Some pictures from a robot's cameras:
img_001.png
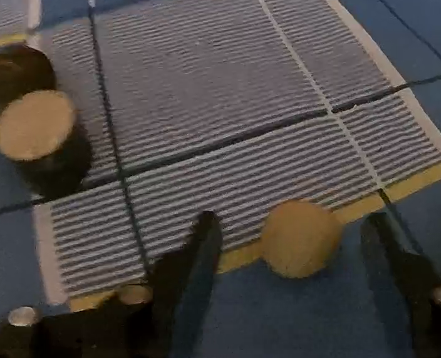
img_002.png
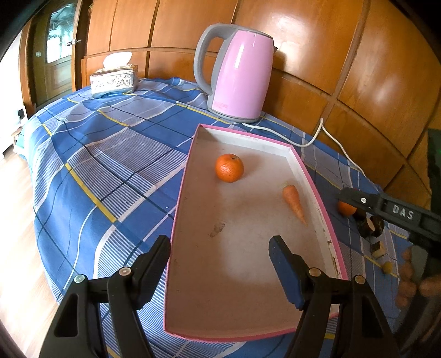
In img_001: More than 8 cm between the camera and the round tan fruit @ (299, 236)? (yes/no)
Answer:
Yes.
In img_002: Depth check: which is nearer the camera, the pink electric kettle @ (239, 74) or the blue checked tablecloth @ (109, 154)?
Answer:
The blue checked tablecloth.
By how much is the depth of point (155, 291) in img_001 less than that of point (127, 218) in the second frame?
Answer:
8.5 cm.
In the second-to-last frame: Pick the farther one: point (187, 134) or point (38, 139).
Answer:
Point (187, 134).
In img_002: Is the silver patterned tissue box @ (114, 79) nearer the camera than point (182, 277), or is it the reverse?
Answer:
Point (182, 277).
